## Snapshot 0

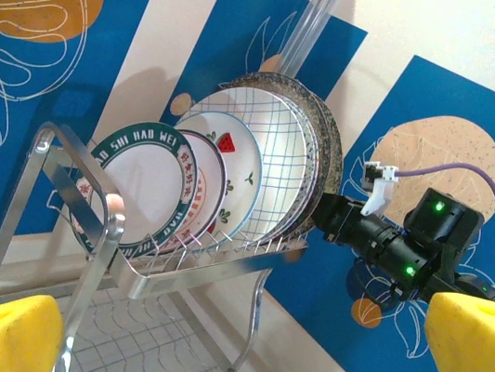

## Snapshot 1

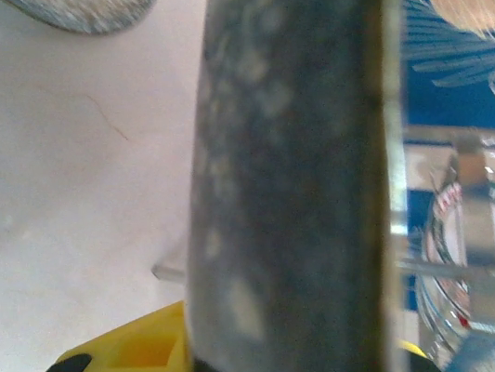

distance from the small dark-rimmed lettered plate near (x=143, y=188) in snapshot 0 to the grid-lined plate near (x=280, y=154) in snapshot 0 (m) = 0.190
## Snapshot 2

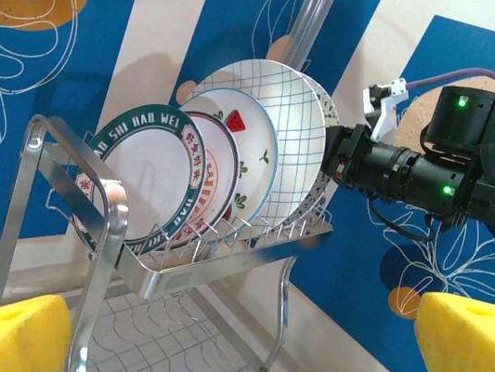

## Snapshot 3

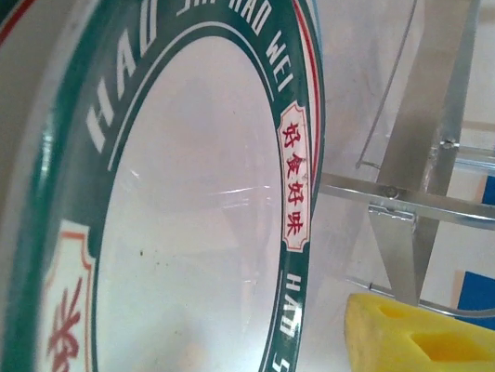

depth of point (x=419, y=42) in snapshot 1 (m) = 0.502
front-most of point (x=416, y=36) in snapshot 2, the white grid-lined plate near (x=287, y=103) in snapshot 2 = white grid-lined plate near (x=287, y=103) in snapshot 2
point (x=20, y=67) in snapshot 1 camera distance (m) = 0.248
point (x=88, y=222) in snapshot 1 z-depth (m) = 0.324
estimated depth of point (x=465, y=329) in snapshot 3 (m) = 0.072
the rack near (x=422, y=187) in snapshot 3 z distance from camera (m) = 0.253
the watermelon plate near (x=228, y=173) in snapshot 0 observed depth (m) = 0.505
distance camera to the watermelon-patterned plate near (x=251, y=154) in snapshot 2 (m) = 0.452
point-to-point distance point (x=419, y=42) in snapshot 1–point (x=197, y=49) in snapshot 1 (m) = 0.306
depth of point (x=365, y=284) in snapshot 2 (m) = 0.743
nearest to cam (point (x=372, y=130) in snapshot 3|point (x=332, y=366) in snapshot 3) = point (x=372, y=130) in snapshot 3
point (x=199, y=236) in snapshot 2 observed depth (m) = 0.376
